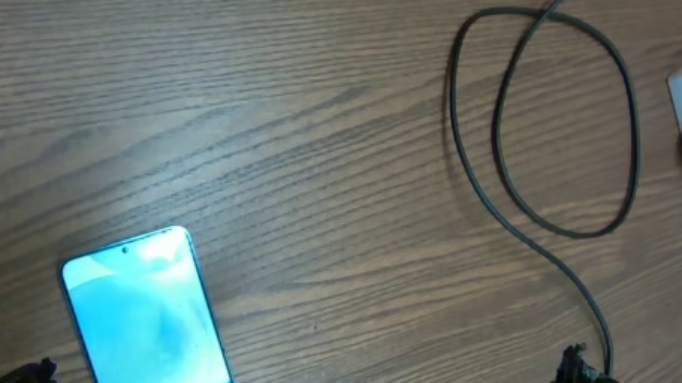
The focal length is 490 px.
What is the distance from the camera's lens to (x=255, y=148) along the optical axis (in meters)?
0.312

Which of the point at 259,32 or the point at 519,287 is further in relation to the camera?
the point at 519,287

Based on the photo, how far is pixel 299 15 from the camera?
332 mm

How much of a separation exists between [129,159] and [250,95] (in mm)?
87

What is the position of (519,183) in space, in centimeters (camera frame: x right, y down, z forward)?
(14.2, -0.6, 40.6)

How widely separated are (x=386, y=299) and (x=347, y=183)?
8.8 centimetres

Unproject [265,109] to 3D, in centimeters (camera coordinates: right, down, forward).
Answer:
(-5.0, -5.3, 31.7)

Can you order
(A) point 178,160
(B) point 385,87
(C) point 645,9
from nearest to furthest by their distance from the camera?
(A) point 178,160 → (B) point 385,87 → (C) point 645,9

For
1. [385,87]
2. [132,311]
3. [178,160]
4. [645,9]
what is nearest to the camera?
[132,311]

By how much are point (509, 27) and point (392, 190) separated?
0.171m

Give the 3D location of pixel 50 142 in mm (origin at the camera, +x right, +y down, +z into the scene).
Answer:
(-164, -28, 261)

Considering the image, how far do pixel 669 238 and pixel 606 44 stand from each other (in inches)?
7.43

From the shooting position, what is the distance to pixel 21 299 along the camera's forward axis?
0.248 m

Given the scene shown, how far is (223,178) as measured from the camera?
11.89 inches

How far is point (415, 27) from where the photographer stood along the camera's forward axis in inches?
14.62

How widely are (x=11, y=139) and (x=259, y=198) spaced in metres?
0.146

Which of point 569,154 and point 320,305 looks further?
point 569,154

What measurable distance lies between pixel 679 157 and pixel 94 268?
0.517 metres

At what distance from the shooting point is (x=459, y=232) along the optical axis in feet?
1.239

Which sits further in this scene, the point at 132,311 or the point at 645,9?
the point at 645,9

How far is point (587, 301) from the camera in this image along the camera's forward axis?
0.430 metres

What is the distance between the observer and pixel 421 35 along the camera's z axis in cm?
37.3

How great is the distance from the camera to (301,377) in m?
0.316
